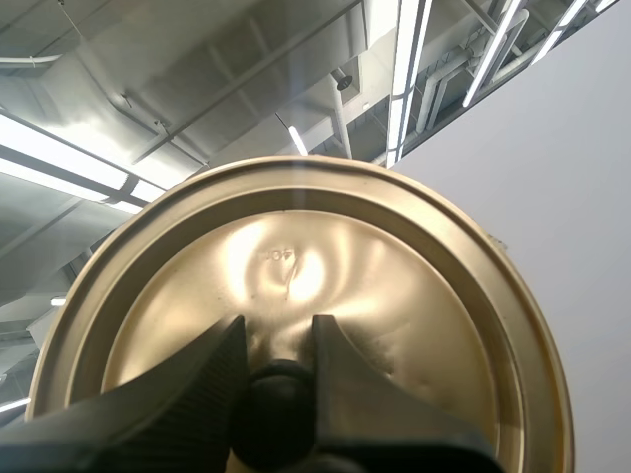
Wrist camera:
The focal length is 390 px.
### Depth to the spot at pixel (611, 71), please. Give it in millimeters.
About 387mm from the camera.

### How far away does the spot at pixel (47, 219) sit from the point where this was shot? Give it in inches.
I'd say 79in.

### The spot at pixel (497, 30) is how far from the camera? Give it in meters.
2.28m, roughly.

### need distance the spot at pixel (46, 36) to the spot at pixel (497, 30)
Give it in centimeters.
229cm or so.

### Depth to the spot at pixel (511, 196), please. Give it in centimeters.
40cm.

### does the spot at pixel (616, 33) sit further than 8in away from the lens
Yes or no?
Yes

